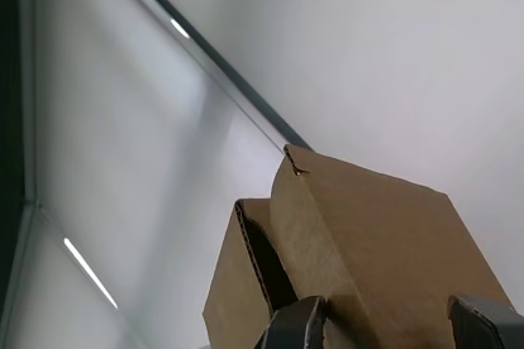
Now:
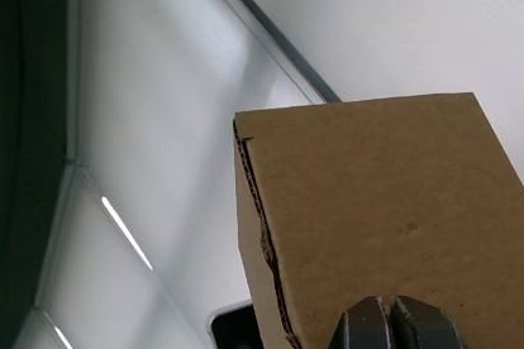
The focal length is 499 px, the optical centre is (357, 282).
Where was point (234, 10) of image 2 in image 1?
[189, 51]
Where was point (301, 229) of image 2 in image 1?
moved
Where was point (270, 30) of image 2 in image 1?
[225, 71]
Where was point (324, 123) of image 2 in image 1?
moved
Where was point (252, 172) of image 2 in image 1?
moved
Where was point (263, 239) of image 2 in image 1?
moved
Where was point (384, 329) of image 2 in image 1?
on the gripper
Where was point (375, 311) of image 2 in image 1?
on the gripper
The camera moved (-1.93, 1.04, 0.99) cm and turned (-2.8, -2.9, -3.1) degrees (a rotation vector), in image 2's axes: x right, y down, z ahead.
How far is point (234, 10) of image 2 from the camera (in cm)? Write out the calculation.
In image 1: (189, 51)
Lens distortion: small
Corrected for the turn = (189, 51) rotated by (2.8, 2.9, 3.1) degrees = (226, 16)
Disparity in x = 226 - 234 = -8 px, too small to triangulate
Estimated depth ~ 102.7 cm
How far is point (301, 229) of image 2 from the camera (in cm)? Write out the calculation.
In image 1: it moved, so can't triangulate
Estimated depth ~ 11.4 cm
